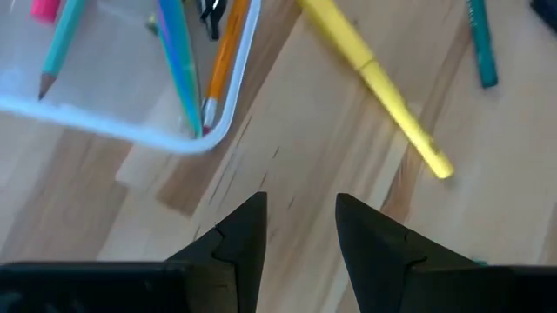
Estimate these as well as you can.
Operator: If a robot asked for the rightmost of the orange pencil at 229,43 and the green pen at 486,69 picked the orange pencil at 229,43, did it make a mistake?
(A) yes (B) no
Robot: A
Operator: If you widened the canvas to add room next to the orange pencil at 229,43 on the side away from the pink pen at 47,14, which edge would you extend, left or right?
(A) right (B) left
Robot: A
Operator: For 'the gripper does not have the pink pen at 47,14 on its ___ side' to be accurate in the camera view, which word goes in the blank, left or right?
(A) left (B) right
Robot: B
